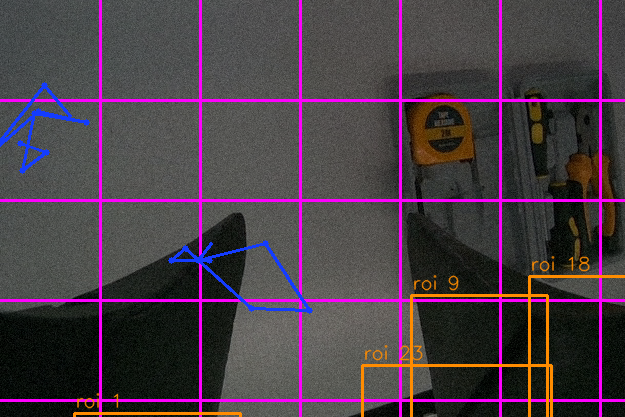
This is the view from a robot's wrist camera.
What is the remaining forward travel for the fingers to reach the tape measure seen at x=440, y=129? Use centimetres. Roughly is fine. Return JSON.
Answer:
{"estimate_cm": 16}
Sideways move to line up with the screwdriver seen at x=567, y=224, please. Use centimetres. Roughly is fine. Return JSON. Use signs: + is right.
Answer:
{"right_cm": 24}
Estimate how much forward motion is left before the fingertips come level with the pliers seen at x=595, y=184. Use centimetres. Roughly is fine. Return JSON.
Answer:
{"estimate_cm": 17}
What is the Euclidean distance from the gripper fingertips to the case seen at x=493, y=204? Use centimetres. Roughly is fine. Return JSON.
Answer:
{"estimate_cm": 27}
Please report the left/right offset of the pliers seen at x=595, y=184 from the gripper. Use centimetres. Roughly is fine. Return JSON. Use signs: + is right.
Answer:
{"right_cm": 28}
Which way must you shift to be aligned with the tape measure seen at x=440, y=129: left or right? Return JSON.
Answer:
{"estimate": "right"}
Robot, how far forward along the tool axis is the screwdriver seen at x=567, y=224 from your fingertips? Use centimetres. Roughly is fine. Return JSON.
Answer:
{"estimate_cm": 13}
